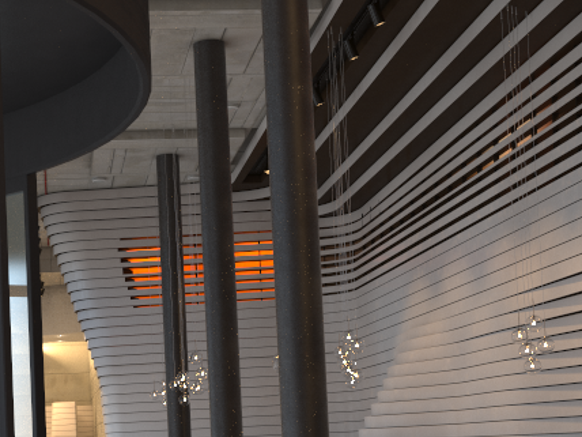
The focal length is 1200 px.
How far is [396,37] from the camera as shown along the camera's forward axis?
14612 mm

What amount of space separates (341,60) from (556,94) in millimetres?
3223

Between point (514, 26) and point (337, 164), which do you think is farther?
point (337, 164)

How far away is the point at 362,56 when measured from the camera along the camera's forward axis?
1528cm

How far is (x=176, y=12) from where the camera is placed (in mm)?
13471

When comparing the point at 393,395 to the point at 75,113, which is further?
the point at 393,395

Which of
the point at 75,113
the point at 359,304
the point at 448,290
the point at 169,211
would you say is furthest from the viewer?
the point at 359,304

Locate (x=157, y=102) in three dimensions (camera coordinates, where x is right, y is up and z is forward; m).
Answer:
(-1.90, 1.62, 17.21)

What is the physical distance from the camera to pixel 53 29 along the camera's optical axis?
417 cm

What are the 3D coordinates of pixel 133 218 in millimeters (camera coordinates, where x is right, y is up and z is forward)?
(-2915, 13, 22358)

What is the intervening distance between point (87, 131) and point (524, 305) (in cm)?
1008

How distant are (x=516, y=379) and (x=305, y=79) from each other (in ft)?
19.8

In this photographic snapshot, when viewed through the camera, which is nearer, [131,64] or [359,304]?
[131,64]

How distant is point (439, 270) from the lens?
668 inches

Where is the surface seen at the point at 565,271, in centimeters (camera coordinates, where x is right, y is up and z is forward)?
(284, -58, 1298)

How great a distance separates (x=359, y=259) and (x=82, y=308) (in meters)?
5.22

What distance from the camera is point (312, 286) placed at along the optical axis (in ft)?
31.2

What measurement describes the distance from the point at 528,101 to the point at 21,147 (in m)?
10.2

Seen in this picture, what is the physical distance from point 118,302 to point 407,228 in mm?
6057

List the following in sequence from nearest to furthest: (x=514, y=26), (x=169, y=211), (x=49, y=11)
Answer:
(x=49, y=11) < (x=514, y=26) < (x=169, y=211)

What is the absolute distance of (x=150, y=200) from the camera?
22330 millimetres

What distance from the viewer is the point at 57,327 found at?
34.1 m

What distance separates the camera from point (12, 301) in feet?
16.4
